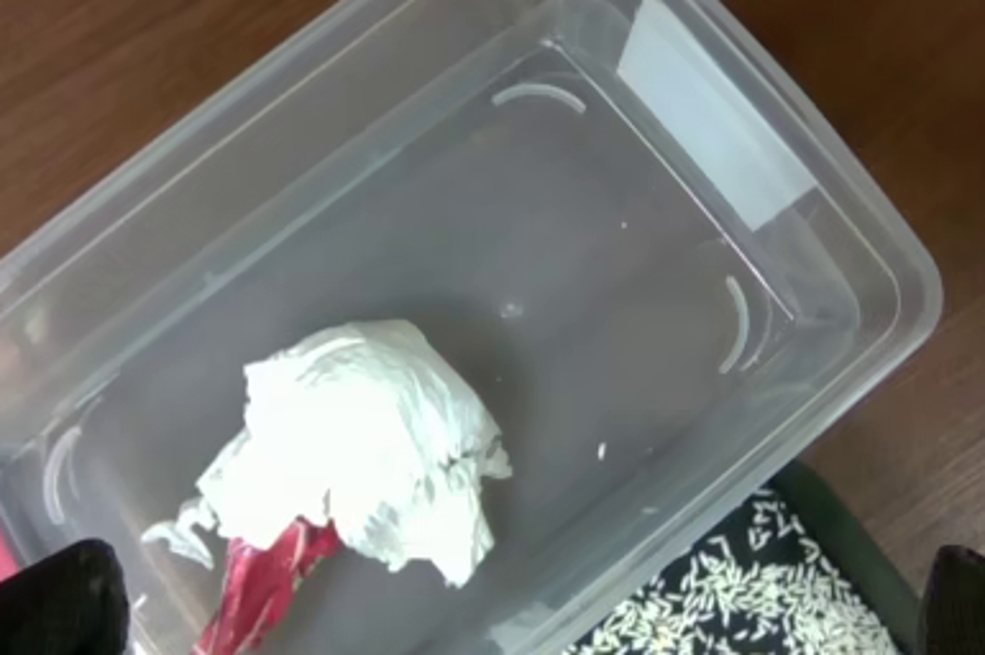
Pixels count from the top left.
Looking at the image, is the red wrapper situated on the gripper's left or right? Answer: Left
Teleop check — nudging the hand 20 centimeters forward, would it still be short of the red wrapper? Answer: No
